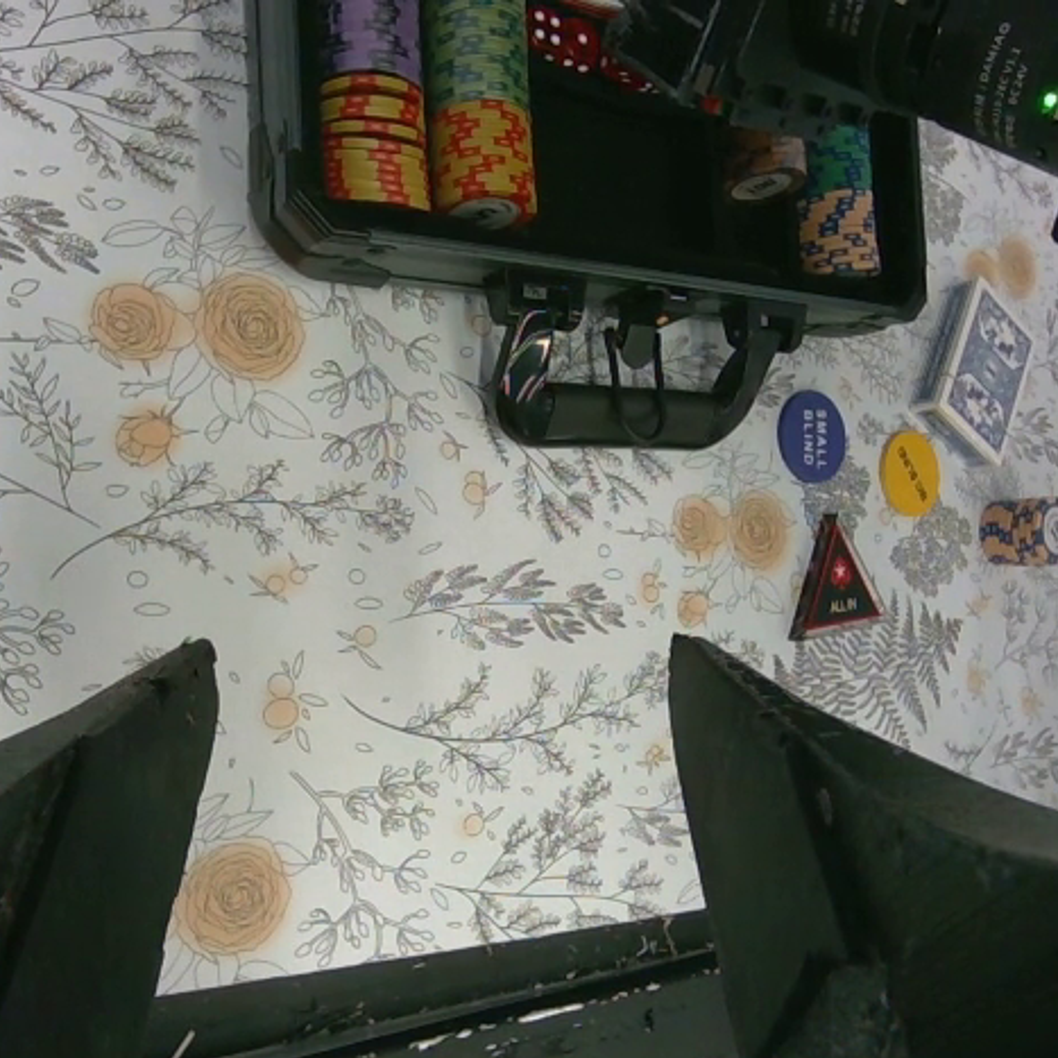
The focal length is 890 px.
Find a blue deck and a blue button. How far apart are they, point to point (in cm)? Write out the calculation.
Blue deck: at (977, 370), depth ≈ 50.0 cm
Blue button: at (812, 436), depth ≈ 45.3 cm
Difference in the image plane ≈ 12.2 cm
Depth difference = 50.0 - 45.3 = 4.7 cm
Straight-line distance = √(difference in the image plane² + depth difference²) = √(12.2² + 4.7²) = 13.1 cm
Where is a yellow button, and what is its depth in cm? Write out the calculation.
Location: (909, 472)
Opposite edges: (909, 431), (909, 517)
Size in pixels = 517 - 431 = 86 px
Physical size ≈ 4.8 cm
Distance from the camera = focal length × physical size / size in pixels = 890 × 4.8 / 86 = 49.7 cm
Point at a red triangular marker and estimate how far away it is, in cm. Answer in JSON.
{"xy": [834, 583], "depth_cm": 45.2}
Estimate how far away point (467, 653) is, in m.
0.357
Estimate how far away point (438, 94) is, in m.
0.321
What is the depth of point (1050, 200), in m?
0.575
